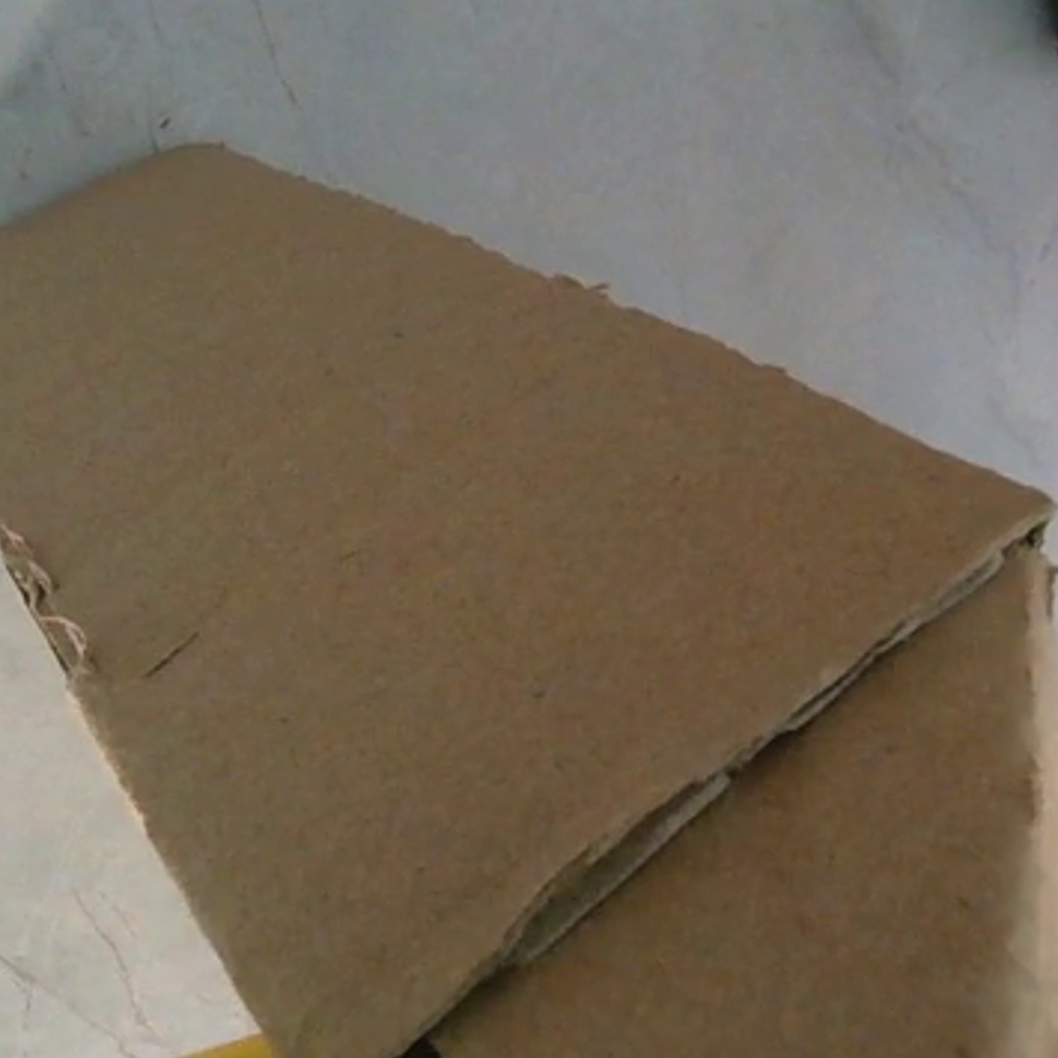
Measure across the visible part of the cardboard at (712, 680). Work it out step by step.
Actual span ≈ 6.5 cm
Edge pixels: (222, 952), (1044, 498)
Apparent span = √((1044 - 222)² + (952 - 498)²) = 939 px
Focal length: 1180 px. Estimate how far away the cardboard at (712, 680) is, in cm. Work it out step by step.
Depth = focal length × actual span / apparent span = 1180 × 6.5 / 939 = 8.2 cm
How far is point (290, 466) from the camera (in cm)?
10.6
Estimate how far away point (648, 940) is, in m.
0.071
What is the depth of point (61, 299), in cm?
14.2
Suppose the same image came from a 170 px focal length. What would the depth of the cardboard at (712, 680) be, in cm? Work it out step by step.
Depth = focal length × actual span / apparent span = 170 × 6.5 / 939 = 1.2 cm
